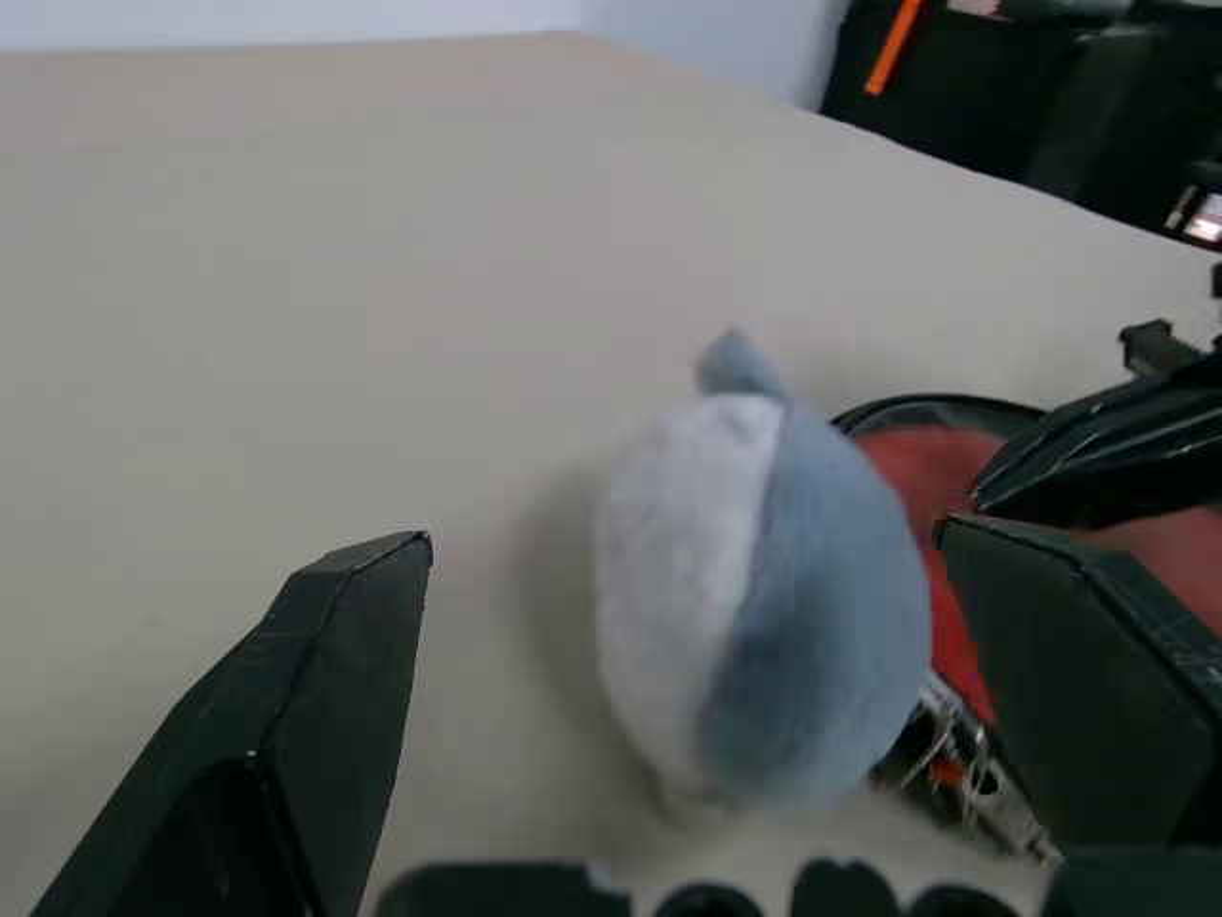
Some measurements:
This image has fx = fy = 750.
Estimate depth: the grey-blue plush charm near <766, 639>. Close to 0.116 meters.
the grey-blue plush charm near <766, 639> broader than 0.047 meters yes
